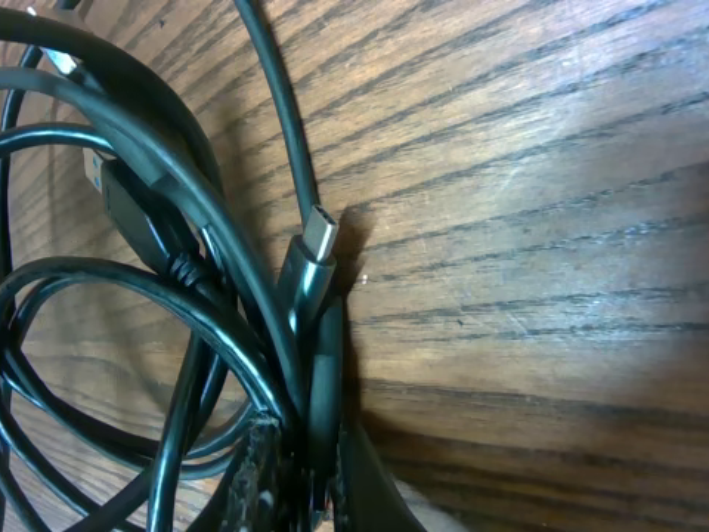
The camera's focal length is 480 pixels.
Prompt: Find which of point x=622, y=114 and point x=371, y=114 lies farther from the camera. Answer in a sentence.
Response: Of point x=622, y=114 and point x=371, y=114, the more distant from the viewpoint is point x=371, y=114.

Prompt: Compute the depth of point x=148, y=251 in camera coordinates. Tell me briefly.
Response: The camera is separated from point x=148, y=251 by 100mm.

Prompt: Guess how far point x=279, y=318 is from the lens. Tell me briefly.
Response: The scene depth at point x=279, y=318 is 89mm.

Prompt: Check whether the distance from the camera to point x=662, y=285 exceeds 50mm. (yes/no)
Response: Yes

